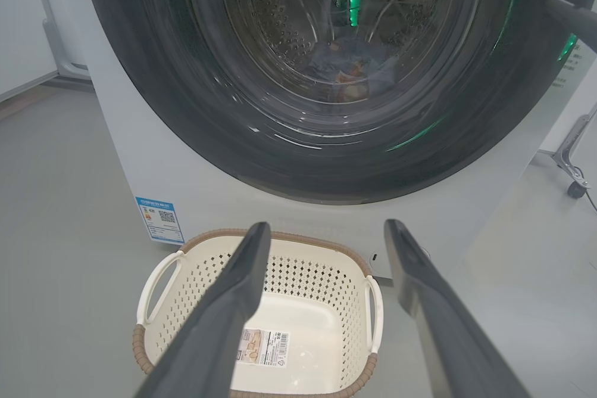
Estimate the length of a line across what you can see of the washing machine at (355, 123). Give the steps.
Physical size ~ 58.4 cm
Edge pixels: (107, 123), (552, 123)
Size in the image = 552 - 107 = 445 px
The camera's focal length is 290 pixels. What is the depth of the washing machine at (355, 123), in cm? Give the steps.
Distance = focal length * physical size / size in the image = 290 * 58.4 / 445 = 38.1 cm
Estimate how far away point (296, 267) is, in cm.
48.9
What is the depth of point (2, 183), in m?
0.651
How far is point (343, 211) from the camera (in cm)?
45.4
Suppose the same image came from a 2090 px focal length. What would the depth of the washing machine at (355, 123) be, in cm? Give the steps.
Distance = focal length * physical size / size in the image = 2090 * 58.4 / 445 = 274.3 cm
